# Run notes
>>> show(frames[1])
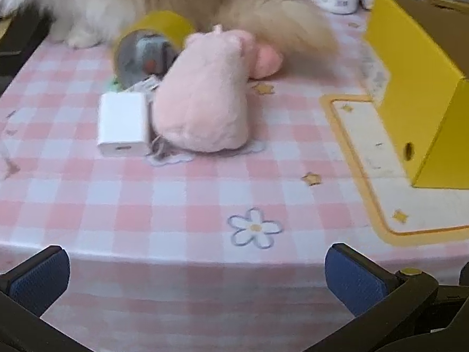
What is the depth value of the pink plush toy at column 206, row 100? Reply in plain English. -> The pink plush toy at column 206, row 100 sits 310 mm from the camera.
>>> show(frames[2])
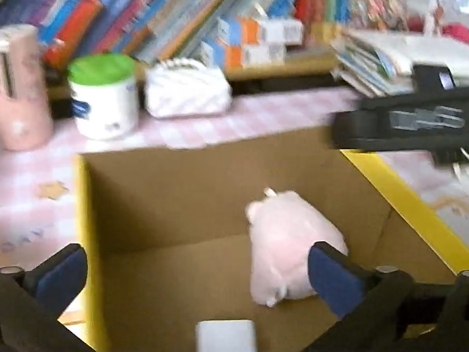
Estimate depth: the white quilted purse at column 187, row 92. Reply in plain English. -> From the lens, the white quilted purse at column 187, row 92 is about 584 mm away.
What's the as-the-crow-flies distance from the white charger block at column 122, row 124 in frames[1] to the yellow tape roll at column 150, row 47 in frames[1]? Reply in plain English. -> In the real scene, the white charger block at column 122, row 124 in frames[1] and the yellow tape roll at column 150, row 47 in frames[1] are separated by 88 mm, point to point.
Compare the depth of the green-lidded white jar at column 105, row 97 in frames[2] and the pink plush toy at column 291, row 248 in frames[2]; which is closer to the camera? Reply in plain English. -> Between the green-lidded white jar at column 105, row 97 in frames[2] and the pink plush toy at column 291, row 248 in frames[2], the lens is nearest to the pink plush toy.
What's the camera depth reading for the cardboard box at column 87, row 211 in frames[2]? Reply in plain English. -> The estimated depth of the cardboard box at column 87, row 211 in frames[2] from the camera is 262 mm.
